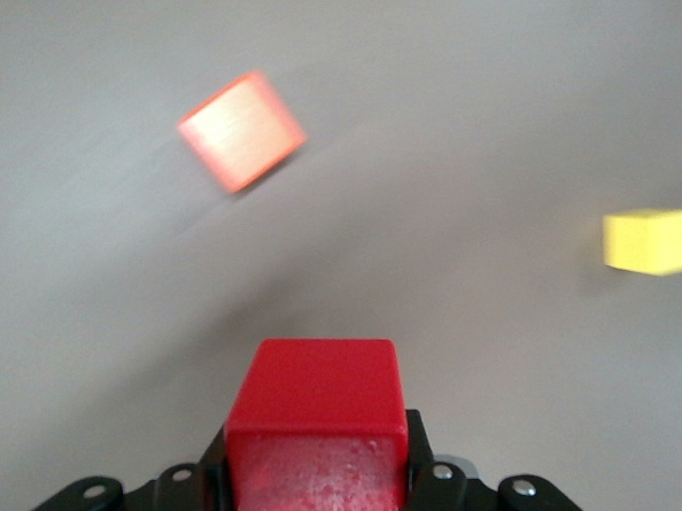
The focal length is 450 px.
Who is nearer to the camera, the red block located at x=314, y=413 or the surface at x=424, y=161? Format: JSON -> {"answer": "red block located at x=314, y=413"}
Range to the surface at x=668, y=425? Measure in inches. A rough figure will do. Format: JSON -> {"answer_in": 19}
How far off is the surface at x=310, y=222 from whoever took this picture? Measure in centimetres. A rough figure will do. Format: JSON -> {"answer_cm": 33}
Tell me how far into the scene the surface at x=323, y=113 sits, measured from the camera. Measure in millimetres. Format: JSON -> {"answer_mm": 325}
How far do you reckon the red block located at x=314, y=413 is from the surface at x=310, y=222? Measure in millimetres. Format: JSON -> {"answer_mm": 220}
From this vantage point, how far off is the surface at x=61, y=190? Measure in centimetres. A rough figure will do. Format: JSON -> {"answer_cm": 28}
